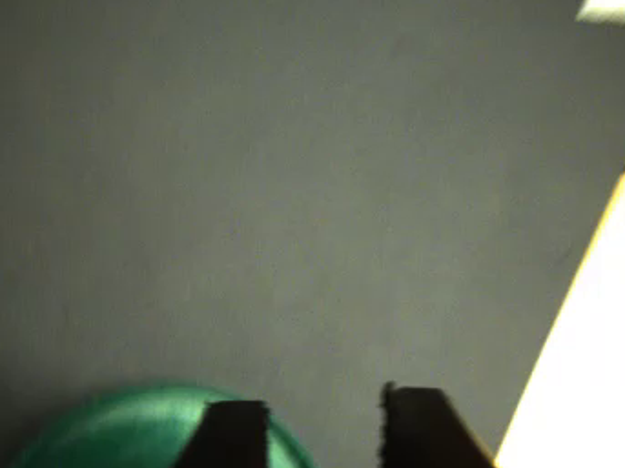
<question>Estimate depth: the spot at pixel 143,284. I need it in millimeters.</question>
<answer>The estimated depth of the spot at pixel 143,284 from the camera is 218mm.</answer>
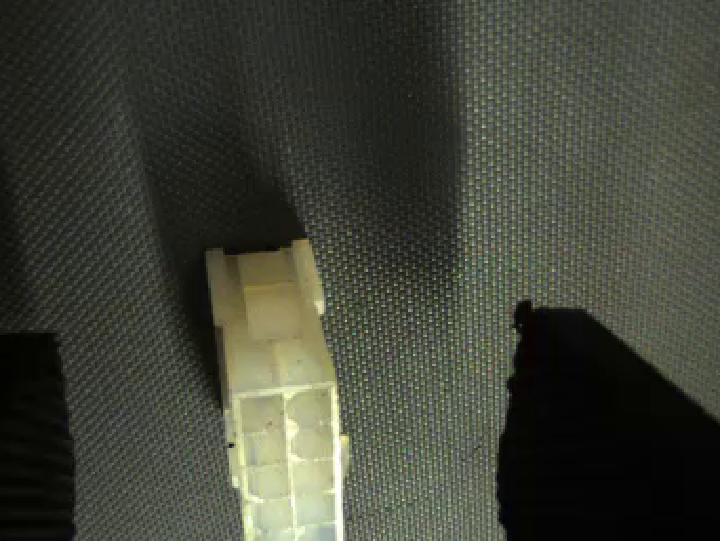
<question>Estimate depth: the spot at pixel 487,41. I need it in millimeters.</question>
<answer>The estimated depth of the spot at pixel 487,41 from the camera is 129mm.</answer>
